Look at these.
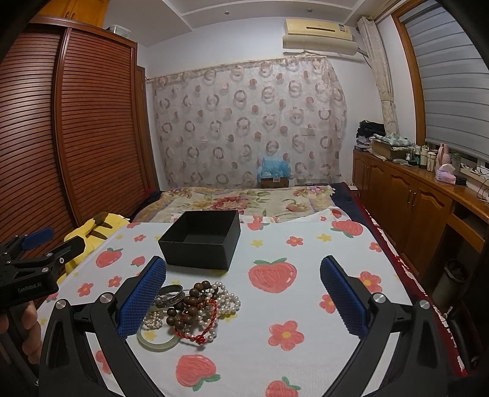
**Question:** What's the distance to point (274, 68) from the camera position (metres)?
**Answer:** 1.69 m.

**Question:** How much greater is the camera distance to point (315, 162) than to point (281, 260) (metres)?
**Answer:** 1.72 m.

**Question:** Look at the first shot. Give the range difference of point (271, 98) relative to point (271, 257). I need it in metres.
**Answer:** 1.52 m.

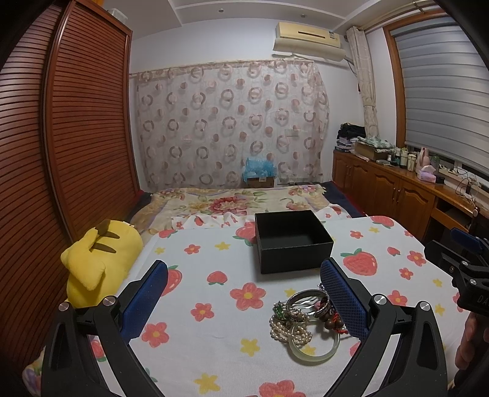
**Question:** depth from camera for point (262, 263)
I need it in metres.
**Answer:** 0.31 m.

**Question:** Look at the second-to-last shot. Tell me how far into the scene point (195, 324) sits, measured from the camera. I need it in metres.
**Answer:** 0.21 m.

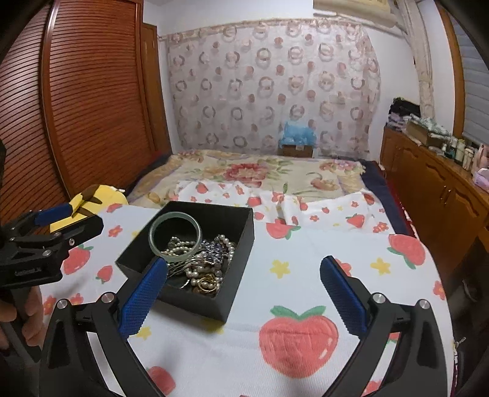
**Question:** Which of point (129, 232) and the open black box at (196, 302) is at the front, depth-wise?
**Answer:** The open black box at (196, 302).

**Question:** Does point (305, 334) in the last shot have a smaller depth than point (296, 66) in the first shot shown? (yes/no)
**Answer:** Yes.

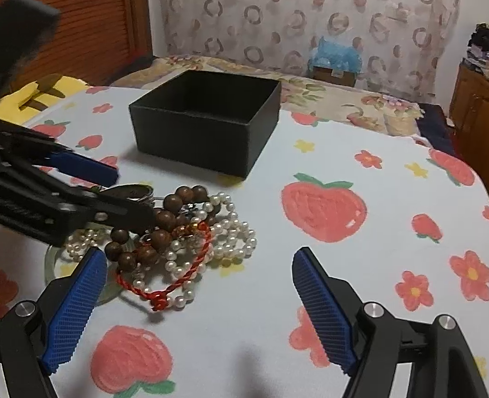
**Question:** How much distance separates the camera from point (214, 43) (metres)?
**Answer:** 2.02 m.

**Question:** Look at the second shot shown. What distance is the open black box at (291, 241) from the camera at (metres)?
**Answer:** 0.40 m.

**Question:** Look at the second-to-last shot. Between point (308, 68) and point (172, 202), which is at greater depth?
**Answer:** Point (308, 68).

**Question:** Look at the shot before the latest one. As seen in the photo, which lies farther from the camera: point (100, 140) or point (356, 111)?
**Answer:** Point (356, 111).

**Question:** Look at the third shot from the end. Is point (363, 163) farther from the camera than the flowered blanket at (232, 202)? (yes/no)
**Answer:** Yes.

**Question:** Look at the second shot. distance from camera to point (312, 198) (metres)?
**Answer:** 1.33 m.

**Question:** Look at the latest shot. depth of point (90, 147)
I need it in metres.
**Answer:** 0.30 m.

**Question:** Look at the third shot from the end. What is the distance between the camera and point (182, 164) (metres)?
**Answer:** 2.12 m.

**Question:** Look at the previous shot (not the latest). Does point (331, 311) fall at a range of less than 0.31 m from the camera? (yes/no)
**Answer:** Yes.

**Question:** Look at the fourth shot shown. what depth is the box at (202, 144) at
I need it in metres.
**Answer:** 0.26 m.

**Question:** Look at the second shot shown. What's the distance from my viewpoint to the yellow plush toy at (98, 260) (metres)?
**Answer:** 0.43 m.

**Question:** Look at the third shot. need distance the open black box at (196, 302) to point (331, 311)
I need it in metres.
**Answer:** 0.14 m.

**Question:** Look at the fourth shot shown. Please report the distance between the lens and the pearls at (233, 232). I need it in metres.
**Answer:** 0.21 m.

